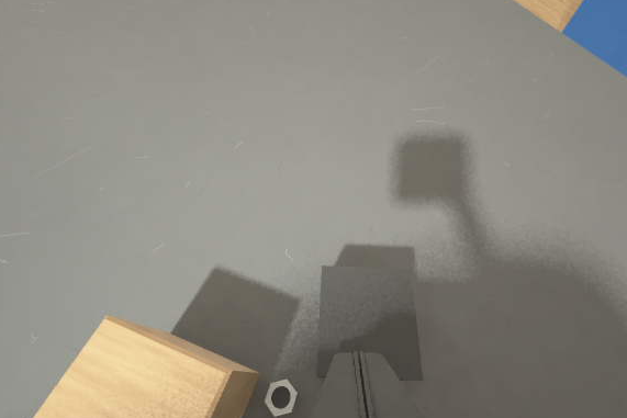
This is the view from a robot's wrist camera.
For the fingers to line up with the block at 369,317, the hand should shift 0.2 inches to the right.
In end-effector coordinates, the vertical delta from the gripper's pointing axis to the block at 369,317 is 0.3 inches up.
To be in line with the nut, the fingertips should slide 1.5 inches to the left.
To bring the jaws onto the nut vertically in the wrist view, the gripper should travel 1.3 inches down.
